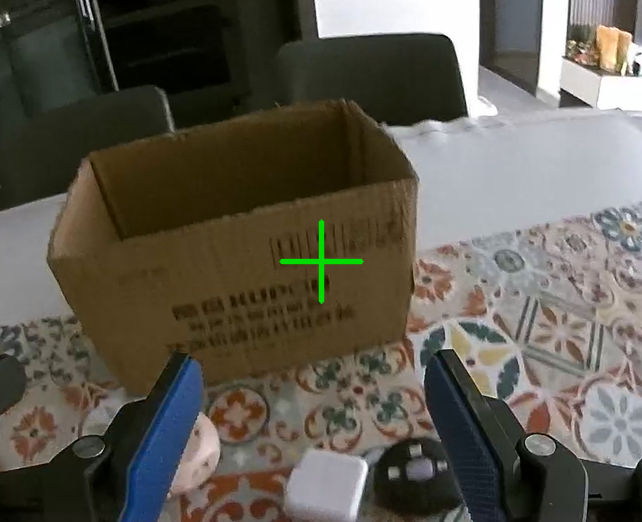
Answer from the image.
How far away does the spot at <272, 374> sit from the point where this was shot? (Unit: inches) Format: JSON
{"result_in": 13.1}
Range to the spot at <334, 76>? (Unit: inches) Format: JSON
{"result_in": 30.5}
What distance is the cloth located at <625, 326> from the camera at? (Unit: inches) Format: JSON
{"result_in": 12.7}
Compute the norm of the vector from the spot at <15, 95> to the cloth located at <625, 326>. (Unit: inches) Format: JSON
{"result_in": 72.3}
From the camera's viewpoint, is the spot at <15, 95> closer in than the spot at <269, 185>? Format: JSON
{"result": false}
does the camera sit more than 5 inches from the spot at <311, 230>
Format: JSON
{"result": true}
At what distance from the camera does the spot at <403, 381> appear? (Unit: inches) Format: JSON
{"result_in": 12.5}
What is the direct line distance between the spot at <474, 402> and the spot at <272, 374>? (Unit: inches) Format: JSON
{"result_in": 10.2}
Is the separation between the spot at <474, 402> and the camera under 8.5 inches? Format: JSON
{"result": true}
